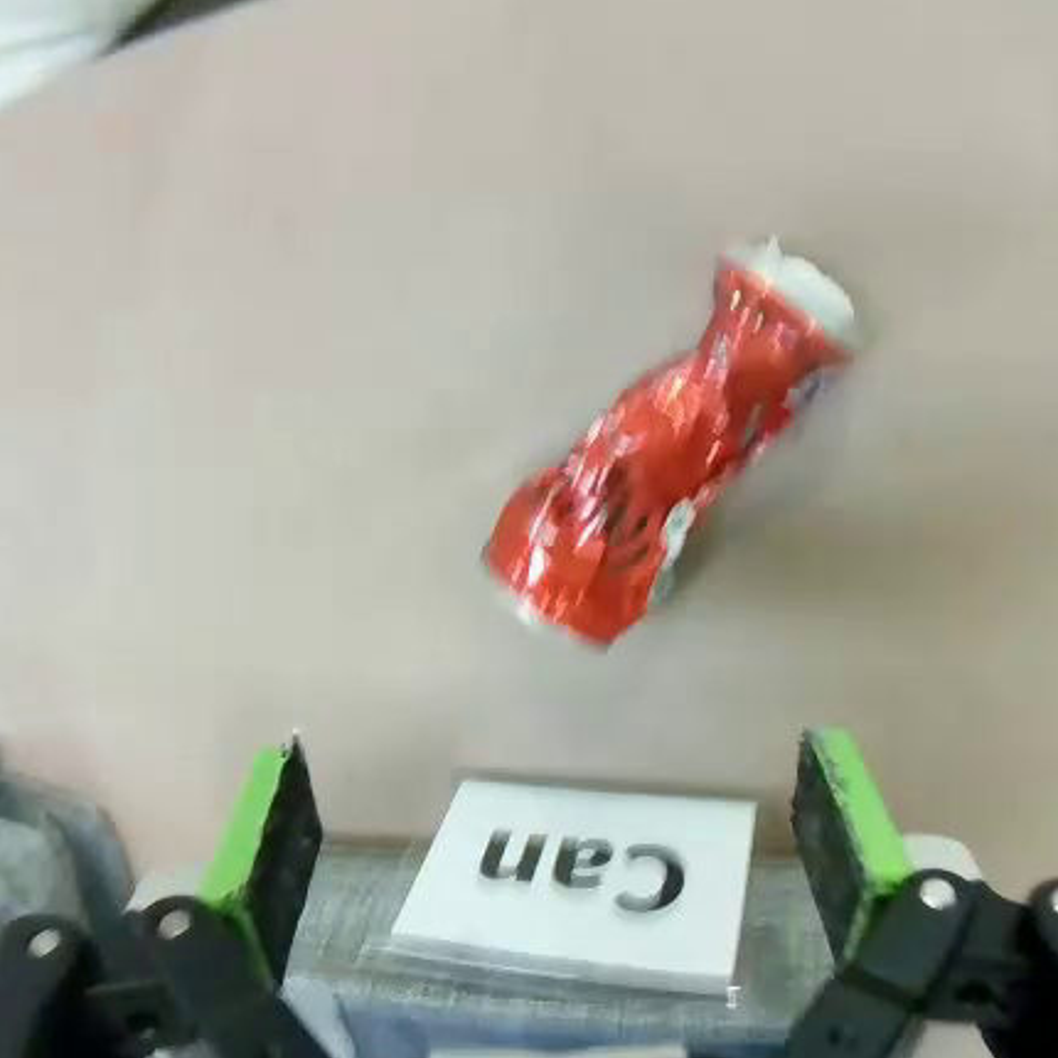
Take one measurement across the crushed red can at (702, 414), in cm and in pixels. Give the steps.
Real size ≈ 12.9 cm
Edge pixels: (524, 618), (825, 276)
Size in pixels = √((825 − 524)² + (618 − 276)²) = 456 px
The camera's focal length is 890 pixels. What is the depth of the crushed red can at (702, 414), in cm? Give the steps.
Depth = focal length × real size / size in pixels = 890 × 12.9 / 456 = 25.2 cm
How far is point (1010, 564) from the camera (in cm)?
26.3
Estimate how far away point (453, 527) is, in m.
0.315
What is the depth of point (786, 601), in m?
0.286
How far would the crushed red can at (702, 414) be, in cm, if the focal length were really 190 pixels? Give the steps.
Depth = focal length × real size / size in pixels = 190 × 12.9 / 456 = 5.4 cm
